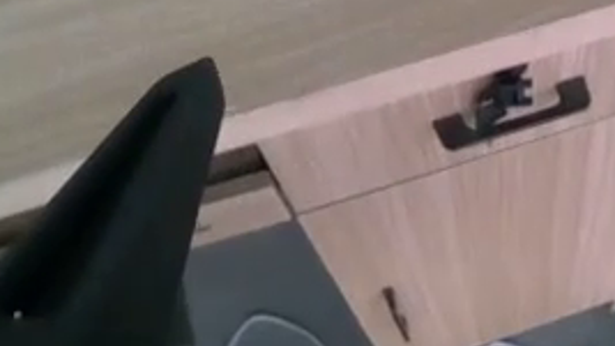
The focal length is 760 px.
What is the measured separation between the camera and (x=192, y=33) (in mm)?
460

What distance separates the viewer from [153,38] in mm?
463

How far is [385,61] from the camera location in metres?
0.425

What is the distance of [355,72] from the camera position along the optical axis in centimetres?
42.4

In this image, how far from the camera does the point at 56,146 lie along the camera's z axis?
1.434ft

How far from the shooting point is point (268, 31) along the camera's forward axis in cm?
45.1

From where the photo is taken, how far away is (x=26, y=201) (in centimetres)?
44.9
